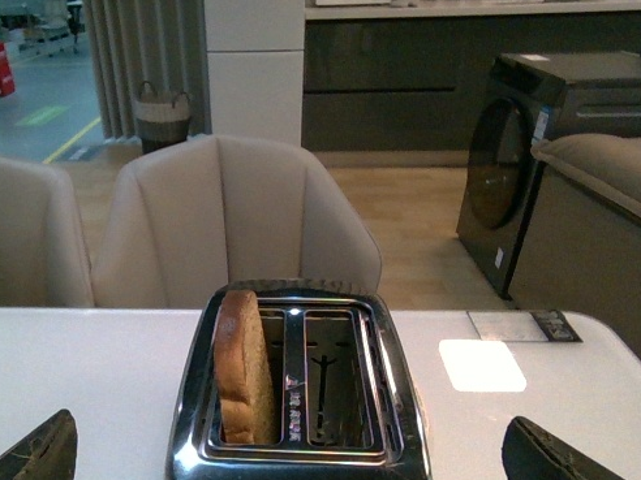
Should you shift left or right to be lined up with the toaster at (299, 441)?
Confirmed: right.
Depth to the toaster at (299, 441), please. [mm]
Its depth is about 302mm.
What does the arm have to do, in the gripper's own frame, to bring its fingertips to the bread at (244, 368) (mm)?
It's 10mm to the left, 113mm down and 177mm forward in the gripper's frame.
